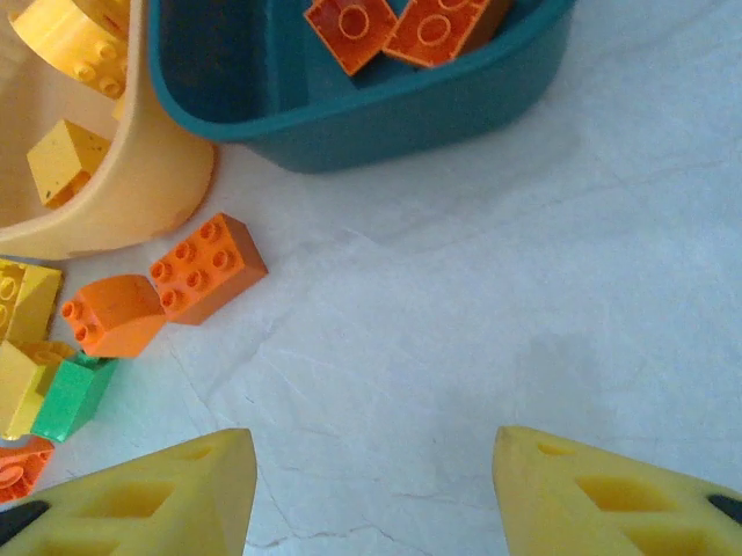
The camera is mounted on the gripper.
If a scanner read this picture from top to bottom, which of the yellow brick at column 63, row 161 or the green brick at column 81, row 381 would get scanned first? Format: JSON -> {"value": "the yellow brick"}
If pixel rows were numbered from the bottom of the photo upward, which of the yellow brick at column 63, row 161 or the green brick at column 81, row 381 would sit on a lower-numbered row? Format: JSON -> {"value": "the green brick"}
